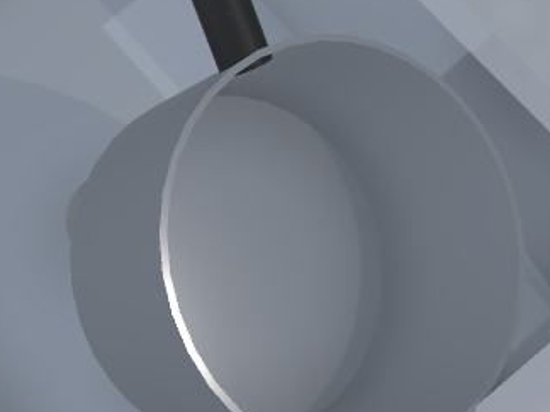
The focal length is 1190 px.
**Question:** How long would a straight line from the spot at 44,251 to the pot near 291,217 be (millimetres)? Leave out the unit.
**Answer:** 173

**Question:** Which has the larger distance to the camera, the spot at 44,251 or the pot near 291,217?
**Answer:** spot at 44,251

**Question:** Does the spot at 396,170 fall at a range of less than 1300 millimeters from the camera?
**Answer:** Yes

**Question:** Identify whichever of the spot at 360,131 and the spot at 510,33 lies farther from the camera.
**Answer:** spot at 510,33

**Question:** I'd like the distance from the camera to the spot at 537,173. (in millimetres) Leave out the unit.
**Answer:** 564

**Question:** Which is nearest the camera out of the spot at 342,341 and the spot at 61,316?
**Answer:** spot at 342,341

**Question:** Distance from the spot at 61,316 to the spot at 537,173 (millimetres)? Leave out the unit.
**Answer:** 269

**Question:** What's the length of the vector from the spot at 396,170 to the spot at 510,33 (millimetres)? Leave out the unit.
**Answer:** 192

